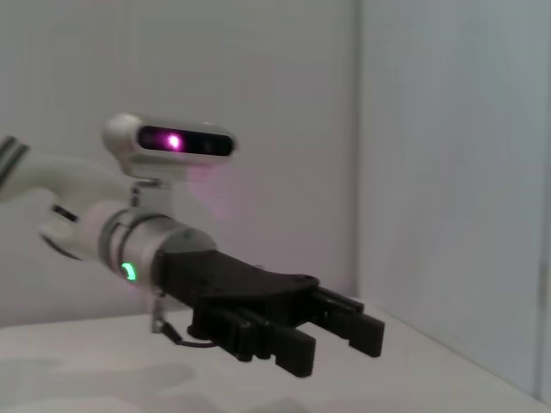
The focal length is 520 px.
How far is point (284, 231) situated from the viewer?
2.704ft

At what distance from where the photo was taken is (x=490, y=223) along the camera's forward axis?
23.94 inches

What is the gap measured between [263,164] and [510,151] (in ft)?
1.171

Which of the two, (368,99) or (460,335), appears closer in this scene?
(460,335)

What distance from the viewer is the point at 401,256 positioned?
760 mm

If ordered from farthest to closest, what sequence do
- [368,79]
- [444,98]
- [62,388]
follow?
[368,79] > [444,98] > [62,388]

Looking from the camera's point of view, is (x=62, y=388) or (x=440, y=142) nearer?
(x=62, y=388)

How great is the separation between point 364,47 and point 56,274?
563 millimetres

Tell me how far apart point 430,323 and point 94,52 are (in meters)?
0.580

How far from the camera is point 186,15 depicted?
0.734 meters

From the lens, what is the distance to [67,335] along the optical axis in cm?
68.5

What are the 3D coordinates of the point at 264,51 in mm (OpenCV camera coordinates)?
(-25, -233, 776)

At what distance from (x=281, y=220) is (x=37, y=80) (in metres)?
0.393

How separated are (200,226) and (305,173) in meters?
0.184

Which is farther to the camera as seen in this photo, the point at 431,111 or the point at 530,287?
the point at 431,111

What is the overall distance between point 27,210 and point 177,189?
0.654 ft

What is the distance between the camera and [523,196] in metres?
0.564

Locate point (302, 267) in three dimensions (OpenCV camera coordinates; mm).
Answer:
(34, 96, 840)

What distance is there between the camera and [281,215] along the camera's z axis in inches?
32.25

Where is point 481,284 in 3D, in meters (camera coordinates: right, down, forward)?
(0.238, 0.091, 0.625)

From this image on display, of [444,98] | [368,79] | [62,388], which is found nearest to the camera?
[62,388]

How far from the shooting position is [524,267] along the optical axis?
569 millimetres

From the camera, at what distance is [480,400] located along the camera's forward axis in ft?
1.855
